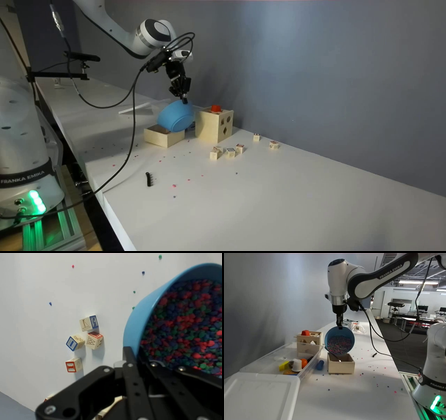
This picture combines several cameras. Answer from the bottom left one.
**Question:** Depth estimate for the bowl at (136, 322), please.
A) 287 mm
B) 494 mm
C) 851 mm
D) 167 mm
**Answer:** D

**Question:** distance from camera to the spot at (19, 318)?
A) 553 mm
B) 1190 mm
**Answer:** A

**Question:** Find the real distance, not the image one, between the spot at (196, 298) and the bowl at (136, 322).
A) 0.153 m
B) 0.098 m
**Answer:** B

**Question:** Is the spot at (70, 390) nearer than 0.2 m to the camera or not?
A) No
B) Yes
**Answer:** B

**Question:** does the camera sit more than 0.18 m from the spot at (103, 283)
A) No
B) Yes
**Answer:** B

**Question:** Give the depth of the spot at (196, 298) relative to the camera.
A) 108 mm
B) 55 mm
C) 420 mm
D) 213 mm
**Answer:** D

